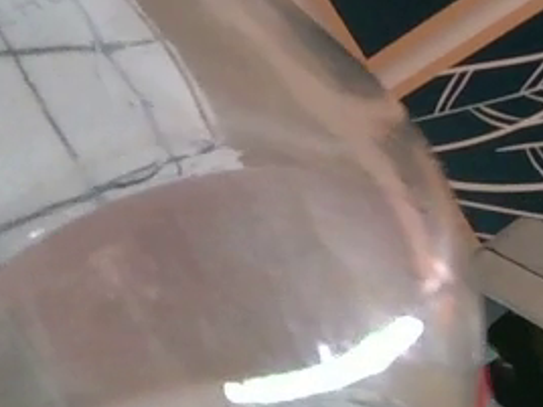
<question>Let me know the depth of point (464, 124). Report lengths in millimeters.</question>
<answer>Point (464, 124) sits about 645 mm away.</answer>
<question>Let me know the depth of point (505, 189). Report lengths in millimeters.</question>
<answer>Point (505, 189) sits about 647 mm away.</answer>
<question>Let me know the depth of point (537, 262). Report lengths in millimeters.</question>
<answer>Point (537, 262) sits about 155 mm away.</answer>
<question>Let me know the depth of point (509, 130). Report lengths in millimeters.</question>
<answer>Point (509, 130) sits about 634 mm away.</answer>
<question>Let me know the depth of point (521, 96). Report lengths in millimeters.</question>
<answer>Point (521, 96) sits about 624 mm away.</answer>
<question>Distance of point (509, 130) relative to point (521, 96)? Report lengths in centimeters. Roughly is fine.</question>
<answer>Looks like 3 cm.</answer>
